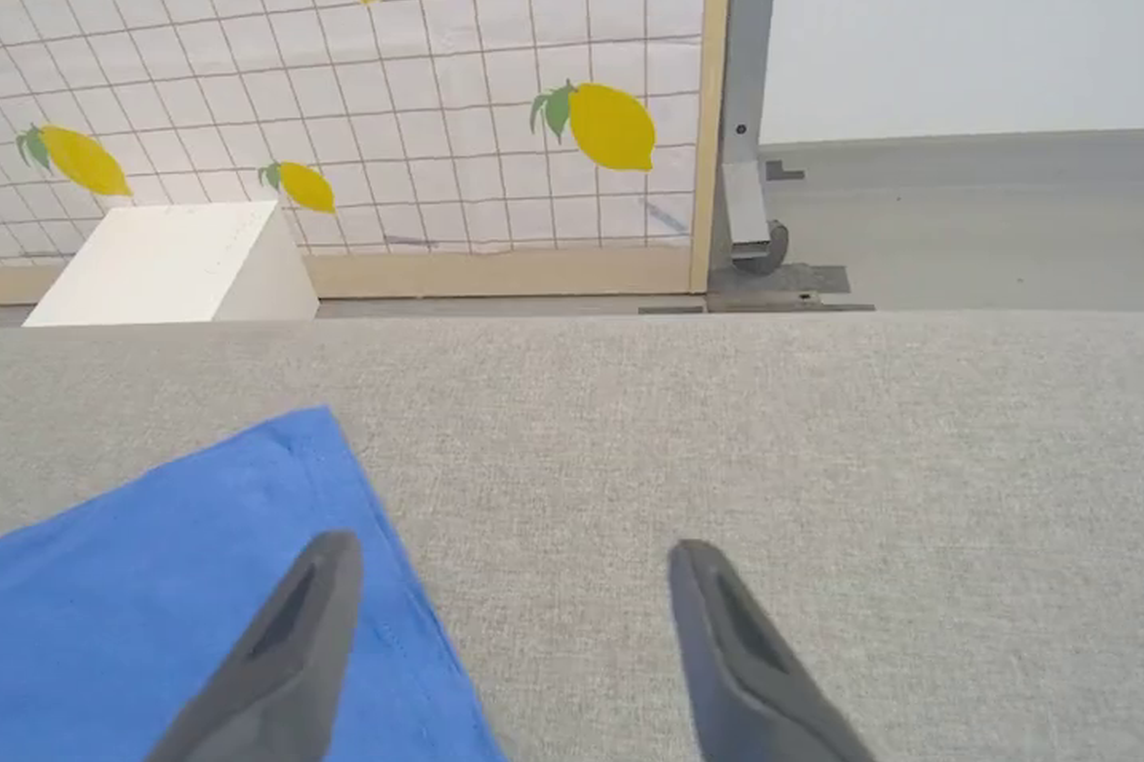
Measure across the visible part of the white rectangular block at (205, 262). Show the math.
Physical size ≈ 25.6 cm
Edges: (67, 266), (300, 260)
Size in pixels = √((300 - 67)² + (266 - 260)²) = 233 px
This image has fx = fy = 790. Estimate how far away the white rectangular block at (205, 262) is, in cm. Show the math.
Depth = focal length × physical size / size in pixels = 790 × 25.6 / 233 = 86.8 cm
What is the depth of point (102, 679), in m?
0.262
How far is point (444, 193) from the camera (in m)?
0.851
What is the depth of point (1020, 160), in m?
0.896
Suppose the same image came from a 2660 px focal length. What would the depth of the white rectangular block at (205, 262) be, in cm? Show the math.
Depth = focal length × physical size / size in pixels = 2660 × 25.6 / 233 = 292.3 cm
